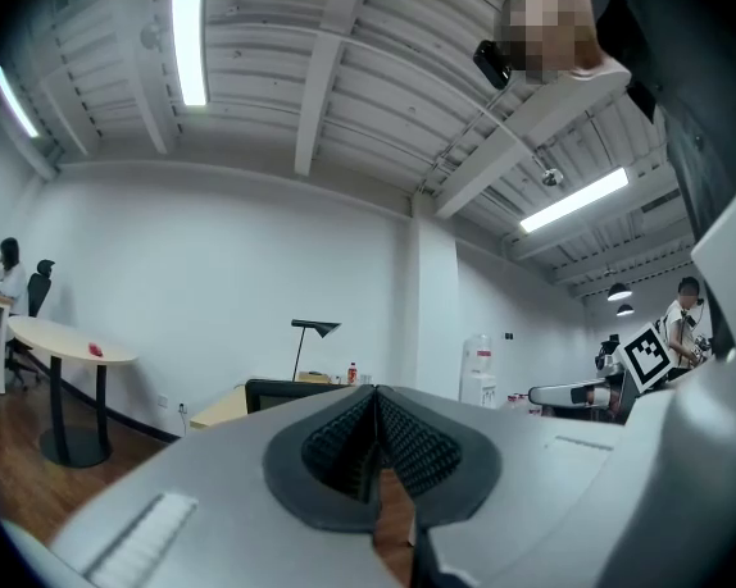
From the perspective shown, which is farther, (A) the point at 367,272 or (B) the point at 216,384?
(A) the point at 367,272

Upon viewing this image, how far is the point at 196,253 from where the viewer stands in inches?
53.73

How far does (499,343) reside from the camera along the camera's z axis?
2.439 meters

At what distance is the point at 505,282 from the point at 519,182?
159.4 centimetres

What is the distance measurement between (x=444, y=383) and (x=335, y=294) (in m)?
1.354

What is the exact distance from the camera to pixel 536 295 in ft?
10.140

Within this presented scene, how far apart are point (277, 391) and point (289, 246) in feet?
4.915

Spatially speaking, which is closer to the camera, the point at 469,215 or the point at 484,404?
the point at 484,404

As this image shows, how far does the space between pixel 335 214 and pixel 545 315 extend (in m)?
4.402

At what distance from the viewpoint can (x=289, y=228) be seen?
171.8 cm

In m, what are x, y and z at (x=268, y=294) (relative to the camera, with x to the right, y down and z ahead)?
(-0.856, 0.003, 1.554)

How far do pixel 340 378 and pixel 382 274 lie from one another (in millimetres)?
1089

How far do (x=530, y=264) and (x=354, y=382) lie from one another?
408.8 centimetres

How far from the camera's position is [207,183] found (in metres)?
1.471

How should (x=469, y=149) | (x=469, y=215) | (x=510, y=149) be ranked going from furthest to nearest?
1. (x=469, y=215)
2. (x=469, y=149)
3. (x=510, y=149)

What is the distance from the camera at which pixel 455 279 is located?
6.623 feet

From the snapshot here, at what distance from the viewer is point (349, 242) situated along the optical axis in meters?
1.914

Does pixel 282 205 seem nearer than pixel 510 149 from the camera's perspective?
No

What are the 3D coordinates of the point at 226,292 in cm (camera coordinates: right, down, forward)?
(-120.0, -0.6, 142.2)

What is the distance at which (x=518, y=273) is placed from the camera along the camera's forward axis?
9.680 ft

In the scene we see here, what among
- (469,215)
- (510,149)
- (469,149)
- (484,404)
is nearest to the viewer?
(510,149)

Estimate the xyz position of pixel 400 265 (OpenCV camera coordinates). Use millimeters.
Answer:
(361, -313, 2086)

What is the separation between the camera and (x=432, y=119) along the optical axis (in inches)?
52.40
